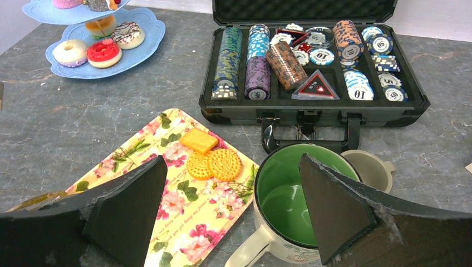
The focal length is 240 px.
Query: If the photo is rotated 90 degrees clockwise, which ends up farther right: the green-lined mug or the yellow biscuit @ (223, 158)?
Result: the yellow biscuit
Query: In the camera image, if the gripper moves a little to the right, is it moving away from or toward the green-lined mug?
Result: toward
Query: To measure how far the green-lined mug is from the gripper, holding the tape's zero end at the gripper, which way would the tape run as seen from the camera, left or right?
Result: right
